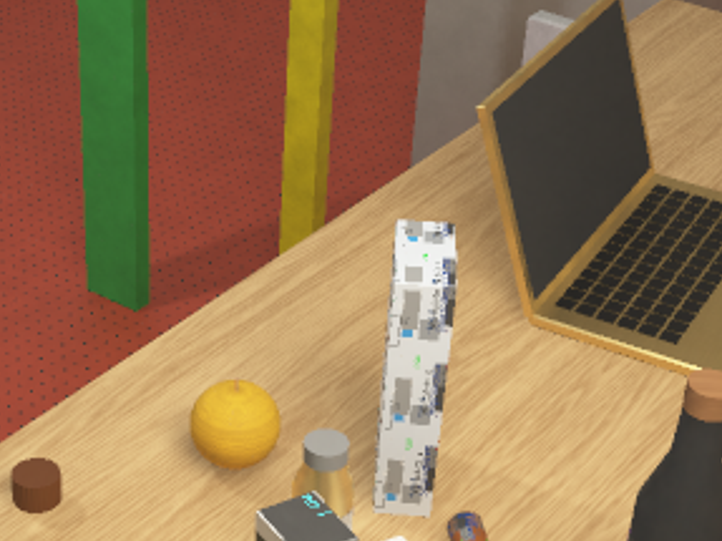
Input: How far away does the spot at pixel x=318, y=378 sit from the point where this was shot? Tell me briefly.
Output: Seen from the camera, the spot at pixel x=318, y=378 lies at a depth of 1.37 meters.
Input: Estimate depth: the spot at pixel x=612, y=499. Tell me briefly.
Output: In this image, the depth of the spot at pixel x=612, y=499 is roughly 1.26 meters.
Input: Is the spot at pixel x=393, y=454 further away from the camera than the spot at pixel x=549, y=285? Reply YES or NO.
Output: NO
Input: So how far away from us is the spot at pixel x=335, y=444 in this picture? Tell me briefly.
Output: The depth of the spot at pixel x=335, y=444 is 1.10 meters.
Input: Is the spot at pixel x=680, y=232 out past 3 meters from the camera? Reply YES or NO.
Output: NO
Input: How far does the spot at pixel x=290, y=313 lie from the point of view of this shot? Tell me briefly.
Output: The distance between the lens and the spot at pixel x=290, y=313 is 1.45 meters.
